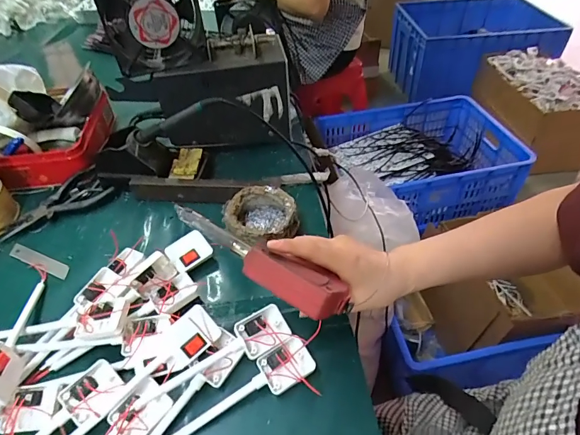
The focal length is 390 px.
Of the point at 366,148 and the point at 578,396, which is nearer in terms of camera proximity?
the point at 578,396

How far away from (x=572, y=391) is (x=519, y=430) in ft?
0.142

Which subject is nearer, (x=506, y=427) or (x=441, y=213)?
(x=506, y=427)

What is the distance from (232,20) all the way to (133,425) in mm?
698

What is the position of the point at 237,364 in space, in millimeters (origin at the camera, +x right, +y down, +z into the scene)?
(-50, 141, 373)

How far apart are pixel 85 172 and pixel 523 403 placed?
57.1 cm

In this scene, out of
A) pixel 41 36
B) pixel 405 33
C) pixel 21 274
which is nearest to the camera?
pixel 21 274

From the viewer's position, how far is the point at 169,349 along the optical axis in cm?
36.2

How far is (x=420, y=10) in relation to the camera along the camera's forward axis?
6.460ft

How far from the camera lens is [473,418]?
389 mm

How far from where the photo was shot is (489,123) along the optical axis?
1.259 metres

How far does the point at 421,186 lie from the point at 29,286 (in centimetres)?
91.6

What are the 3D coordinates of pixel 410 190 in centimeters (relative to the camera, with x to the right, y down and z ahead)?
(33.4, -7.5, 107.4)

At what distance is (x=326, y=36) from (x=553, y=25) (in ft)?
3.842

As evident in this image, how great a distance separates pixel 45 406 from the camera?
1.138 ft

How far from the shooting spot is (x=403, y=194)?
42.65 inches

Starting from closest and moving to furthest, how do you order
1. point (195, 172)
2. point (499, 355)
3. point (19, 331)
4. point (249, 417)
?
point (249, 417)
point (19, 331)
point (195, 172)
point (499, 355)

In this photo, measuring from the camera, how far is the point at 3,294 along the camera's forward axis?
45.6 cm

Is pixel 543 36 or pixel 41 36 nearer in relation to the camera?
pixel 41 36

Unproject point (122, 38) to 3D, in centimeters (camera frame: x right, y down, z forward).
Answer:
(-21.2, -22.7, 49.7)

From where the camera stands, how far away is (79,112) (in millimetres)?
597

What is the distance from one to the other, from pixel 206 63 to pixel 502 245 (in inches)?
16.72

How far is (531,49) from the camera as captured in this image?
1636 mm
